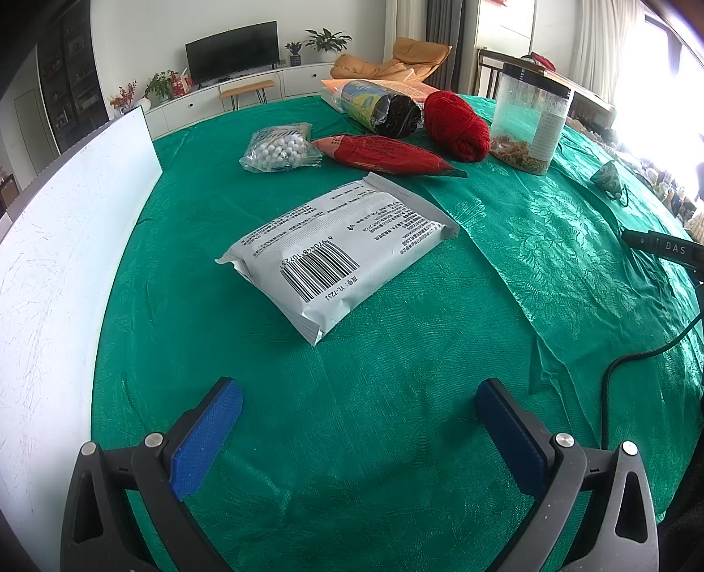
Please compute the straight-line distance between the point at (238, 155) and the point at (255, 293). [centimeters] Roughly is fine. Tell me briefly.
The real-world distance between the point at (238, 155) and the point at (255, 293) is approximately 21 centimeters.
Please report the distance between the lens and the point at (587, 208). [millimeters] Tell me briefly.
The point at (587, 208) appears at a camera distance of 210 millimeters.
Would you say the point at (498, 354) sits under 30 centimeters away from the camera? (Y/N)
Y.
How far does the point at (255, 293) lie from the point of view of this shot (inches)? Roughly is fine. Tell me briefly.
Along the camera's viewing axis, the point at (255, 293) is 6 inches out.
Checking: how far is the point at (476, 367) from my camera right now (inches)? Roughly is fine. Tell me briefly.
The point at (476, 367) appears at a camera distance of 5 inches.
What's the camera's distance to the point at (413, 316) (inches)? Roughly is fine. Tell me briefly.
Relative to the camera, the point at (413, 316) sits at a depth of 5 inches.
